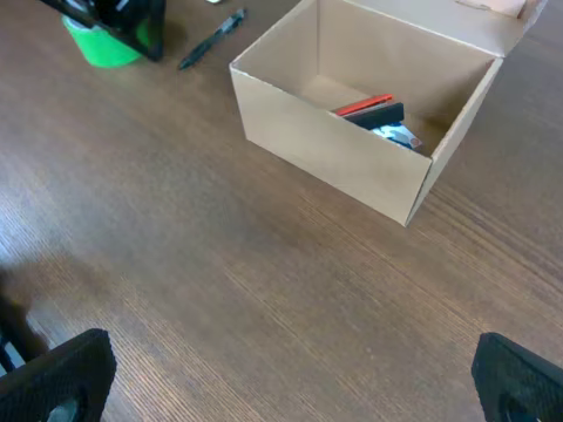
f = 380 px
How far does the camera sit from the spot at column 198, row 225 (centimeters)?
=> Approximately 36.8 centimeters
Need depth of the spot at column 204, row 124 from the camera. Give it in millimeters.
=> Approximately 432 millimeters
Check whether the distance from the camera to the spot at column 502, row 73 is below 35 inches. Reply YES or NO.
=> YES
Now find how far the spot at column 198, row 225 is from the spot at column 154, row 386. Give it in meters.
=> Approximately 0.142 meters
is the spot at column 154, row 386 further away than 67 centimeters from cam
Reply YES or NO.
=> NO
